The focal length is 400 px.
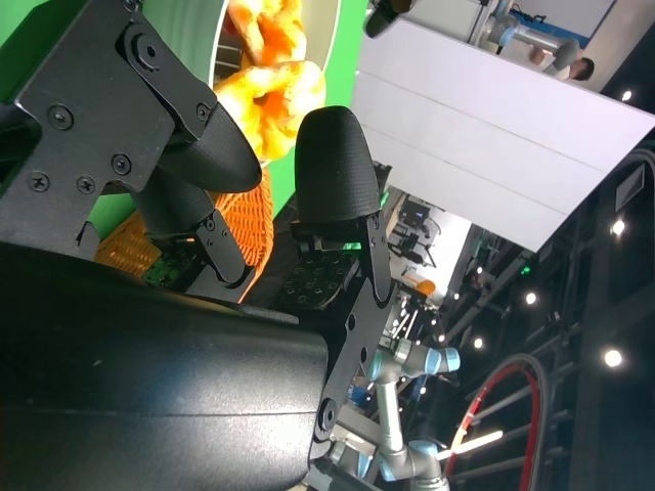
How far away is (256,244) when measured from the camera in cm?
52.9

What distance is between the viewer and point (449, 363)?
4.161 ft

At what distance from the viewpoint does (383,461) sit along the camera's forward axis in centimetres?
148.6

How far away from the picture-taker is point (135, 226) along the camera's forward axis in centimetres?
38.0

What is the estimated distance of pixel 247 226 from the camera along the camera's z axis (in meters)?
0.52

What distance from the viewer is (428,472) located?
1482 mm

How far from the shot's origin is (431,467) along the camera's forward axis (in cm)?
148.4

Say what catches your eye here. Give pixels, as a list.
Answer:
- bread (271, 92)
- basket (127, 246)
